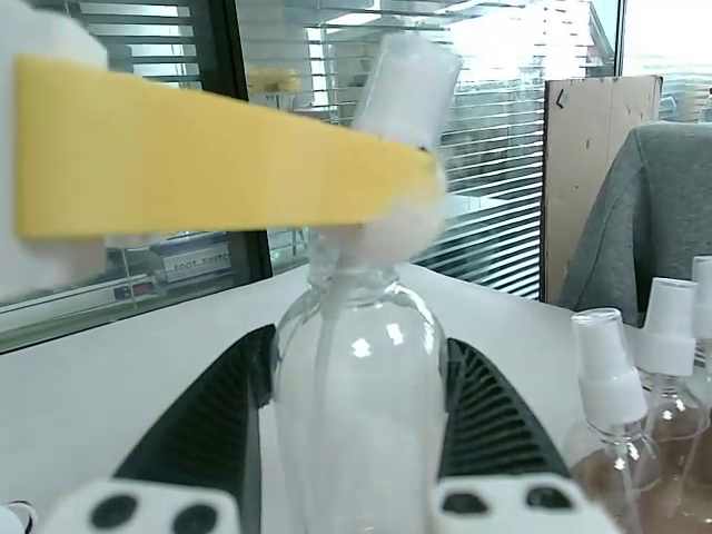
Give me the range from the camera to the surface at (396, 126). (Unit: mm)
92
